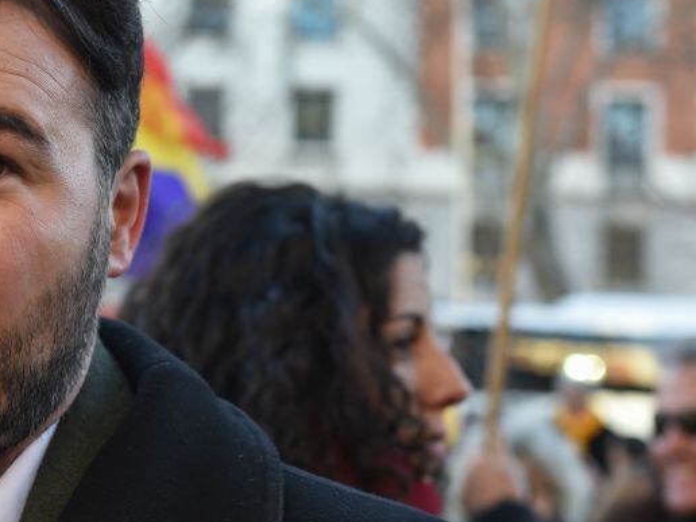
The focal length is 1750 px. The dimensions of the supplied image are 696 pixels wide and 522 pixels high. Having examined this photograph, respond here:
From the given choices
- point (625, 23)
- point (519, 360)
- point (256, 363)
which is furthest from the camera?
point (625, 23)

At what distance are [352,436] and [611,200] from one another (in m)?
37.5

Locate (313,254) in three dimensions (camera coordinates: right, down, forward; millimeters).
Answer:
(-56, -11, 2868)

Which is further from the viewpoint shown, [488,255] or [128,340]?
[488,255]

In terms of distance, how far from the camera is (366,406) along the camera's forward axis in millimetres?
2769

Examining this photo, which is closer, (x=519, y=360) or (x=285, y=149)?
(x=519, y=360)

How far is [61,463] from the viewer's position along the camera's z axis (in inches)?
71.6

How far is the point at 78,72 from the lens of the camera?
72.4 inches

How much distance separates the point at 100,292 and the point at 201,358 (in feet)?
3.14

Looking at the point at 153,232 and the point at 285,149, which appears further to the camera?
the point at 285,149

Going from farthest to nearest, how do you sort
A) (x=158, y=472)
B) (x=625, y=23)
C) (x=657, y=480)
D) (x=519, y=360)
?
(x=625, y=23), (x=519, y=360), (x=657, y=480), (x=158, y=472)

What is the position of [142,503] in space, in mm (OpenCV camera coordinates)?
(-207, 245, 1757)

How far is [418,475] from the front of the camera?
9.38ft

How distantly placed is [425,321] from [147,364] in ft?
3.63

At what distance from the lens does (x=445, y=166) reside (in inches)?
1566

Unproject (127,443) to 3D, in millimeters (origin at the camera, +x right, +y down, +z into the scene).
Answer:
(-229, 190, 1814)

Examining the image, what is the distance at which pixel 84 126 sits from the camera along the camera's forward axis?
184 centimetres

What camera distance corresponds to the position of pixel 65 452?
1830 millimetres

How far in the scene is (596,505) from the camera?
9777mm

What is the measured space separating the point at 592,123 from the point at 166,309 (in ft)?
124

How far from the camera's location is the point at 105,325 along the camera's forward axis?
2120 millimetres

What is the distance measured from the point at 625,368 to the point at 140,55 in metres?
23.0

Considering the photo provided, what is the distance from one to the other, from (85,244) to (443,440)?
4.08ft
